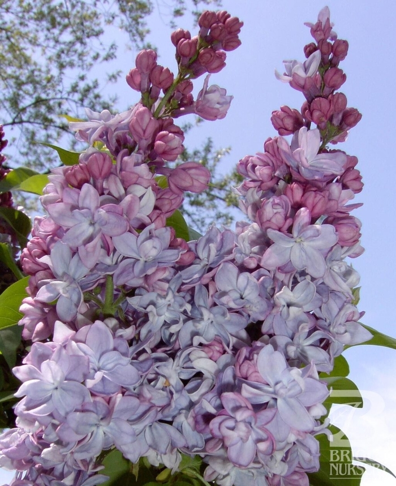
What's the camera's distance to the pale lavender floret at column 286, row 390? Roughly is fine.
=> 22 centimetres
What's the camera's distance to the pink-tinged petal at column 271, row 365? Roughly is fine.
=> 22 centimetres
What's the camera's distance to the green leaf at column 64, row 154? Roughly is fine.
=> 31 centimetres
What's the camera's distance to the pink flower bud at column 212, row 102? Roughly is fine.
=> 25 centimetres
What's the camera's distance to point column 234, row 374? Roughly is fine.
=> 23 centimetres
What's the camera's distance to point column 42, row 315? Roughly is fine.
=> 24 centimetres
